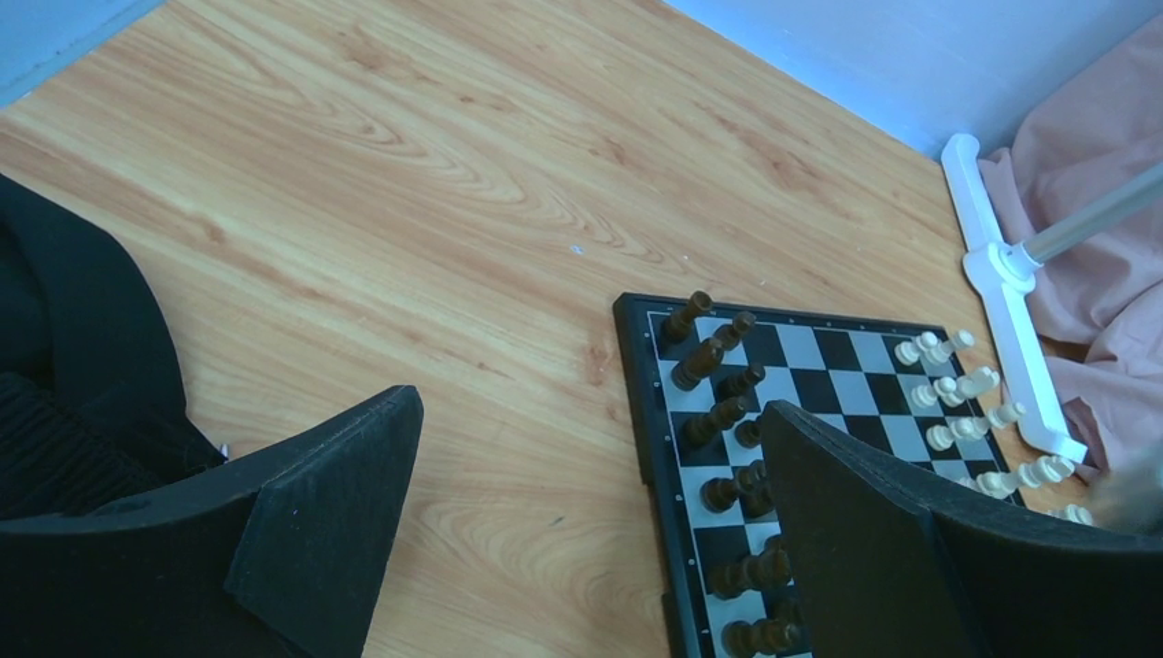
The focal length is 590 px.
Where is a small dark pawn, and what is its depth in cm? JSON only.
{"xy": [680, 321], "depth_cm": 34.6}
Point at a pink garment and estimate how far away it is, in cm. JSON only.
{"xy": [1088, 143], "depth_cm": 54.2}
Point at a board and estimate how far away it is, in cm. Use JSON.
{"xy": [834, 369], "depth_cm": 39.1}
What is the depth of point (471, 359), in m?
0.315
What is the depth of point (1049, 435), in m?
0.434
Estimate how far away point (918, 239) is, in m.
0.544
